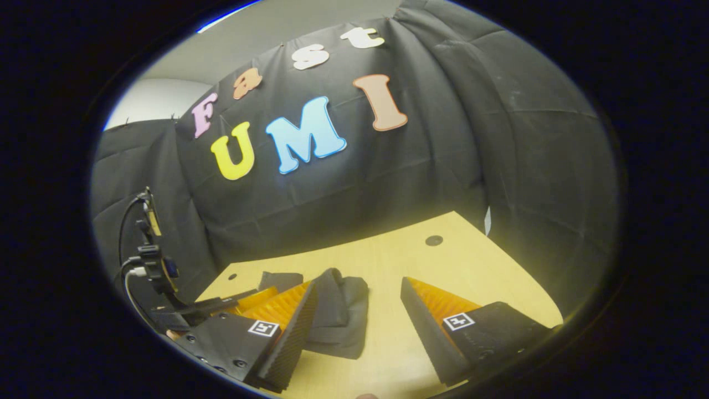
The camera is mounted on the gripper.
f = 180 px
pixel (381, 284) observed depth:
378 millimeters.
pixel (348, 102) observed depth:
626 millimeters.
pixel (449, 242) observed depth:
449 millimeters.
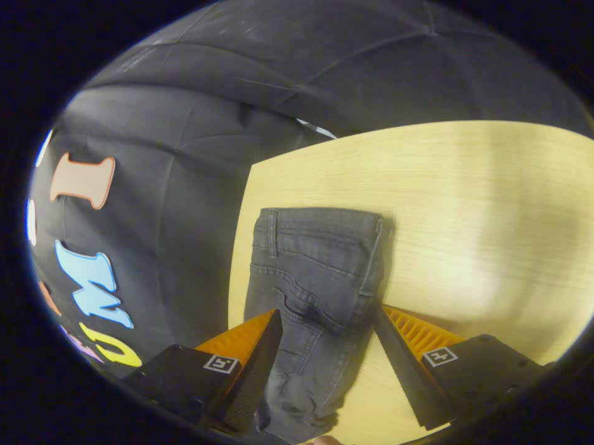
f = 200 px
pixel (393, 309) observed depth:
110 millimeters.
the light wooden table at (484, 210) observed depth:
75 millimeters.
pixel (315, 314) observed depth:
154 millimeters.
